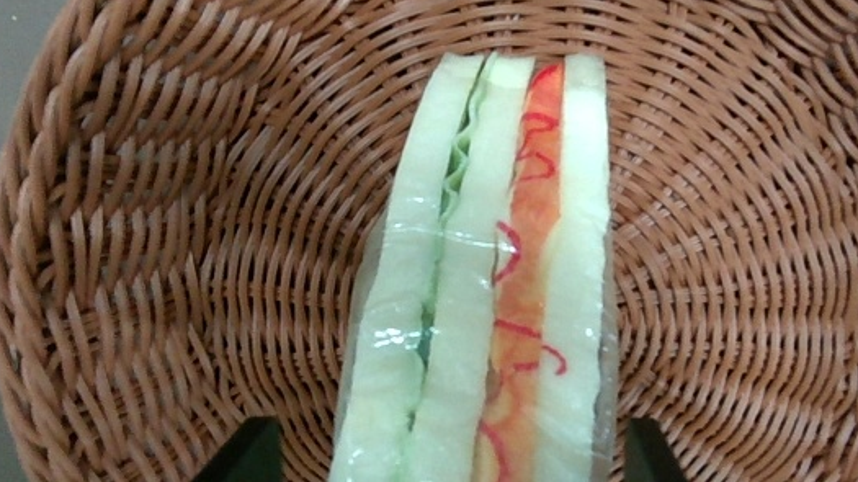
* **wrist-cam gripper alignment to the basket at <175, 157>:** 8.6 cm left / 6.9 cm up
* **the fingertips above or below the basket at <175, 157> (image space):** below
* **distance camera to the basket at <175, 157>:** 18.8 cm
